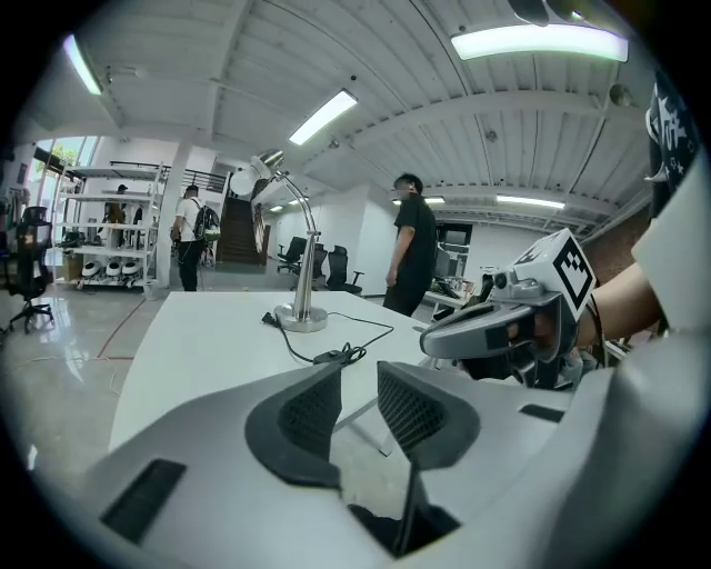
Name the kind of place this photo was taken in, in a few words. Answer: A large indoor workspace
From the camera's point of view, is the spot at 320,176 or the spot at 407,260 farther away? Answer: spot at 320,176
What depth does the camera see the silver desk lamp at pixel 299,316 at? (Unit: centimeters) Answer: 43
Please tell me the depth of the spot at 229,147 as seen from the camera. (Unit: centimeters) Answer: 210
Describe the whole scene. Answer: A wide-angle view from a gripper shows a metallic desk lamp with a dark power cord on a white table. Another hand-held gripper with a black-and-white marker is at the right, and two people stand in the background. The room is a large, bright workspace with office chairs, shelves, a staircase and ceiling lights.
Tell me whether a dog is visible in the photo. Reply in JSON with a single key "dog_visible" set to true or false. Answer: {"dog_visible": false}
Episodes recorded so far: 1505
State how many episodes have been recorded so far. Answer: 1505 episodes
